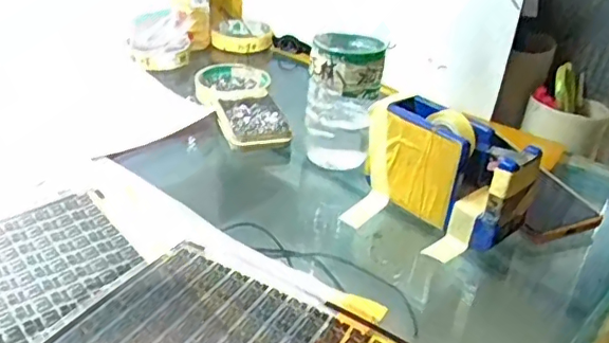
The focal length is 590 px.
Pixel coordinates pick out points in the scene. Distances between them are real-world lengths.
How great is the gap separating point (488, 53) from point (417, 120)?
255 mm

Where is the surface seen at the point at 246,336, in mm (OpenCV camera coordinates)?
(-35, 99, 357)

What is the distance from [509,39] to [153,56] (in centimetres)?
42.2

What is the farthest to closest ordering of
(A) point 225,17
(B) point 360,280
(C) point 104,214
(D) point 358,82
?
(A) point 225,17 > (B) point 360,280 > (D) point 358,82 > (C) point 104,214

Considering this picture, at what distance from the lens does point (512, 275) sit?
0.704 m

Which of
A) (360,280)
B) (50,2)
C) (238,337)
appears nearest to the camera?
(238,337)

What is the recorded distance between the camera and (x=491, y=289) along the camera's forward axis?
28.75 inches

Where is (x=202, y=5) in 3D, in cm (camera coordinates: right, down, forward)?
(-13.7, -22.2, 79.7)

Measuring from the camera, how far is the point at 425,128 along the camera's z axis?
0.466 metres

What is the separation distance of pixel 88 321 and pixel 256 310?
3.96 inches

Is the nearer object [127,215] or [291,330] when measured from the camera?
[291,330]

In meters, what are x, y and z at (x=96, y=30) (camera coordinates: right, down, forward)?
(-0.264, -0.180, 0.757)

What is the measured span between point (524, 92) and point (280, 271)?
39.9cm

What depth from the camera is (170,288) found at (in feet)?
1.271

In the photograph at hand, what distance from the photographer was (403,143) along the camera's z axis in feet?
1.585

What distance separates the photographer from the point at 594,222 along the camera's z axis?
487 mm

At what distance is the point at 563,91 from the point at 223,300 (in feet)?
1.552

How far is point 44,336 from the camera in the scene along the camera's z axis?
350 millimetres

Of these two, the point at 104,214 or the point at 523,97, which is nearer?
the point at 104,214

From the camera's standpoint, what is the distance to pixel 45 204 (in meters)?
0.463

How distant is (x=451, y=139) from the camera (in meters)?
0.455

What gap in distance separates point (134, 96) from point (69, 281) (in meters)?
0.338
